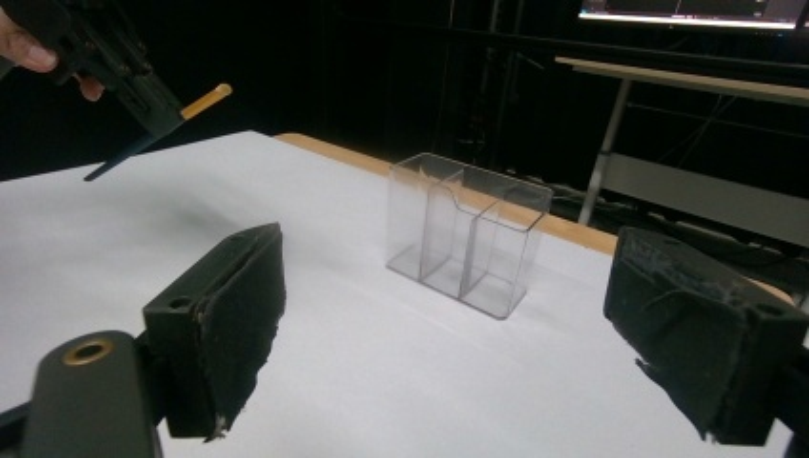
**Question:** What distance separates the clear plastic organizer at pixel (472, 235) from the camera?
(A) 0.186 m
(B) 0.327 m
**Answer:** B

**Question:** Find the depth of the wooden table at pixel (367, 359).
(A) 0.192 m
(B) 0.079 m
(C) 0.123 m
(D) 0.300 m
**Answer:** D

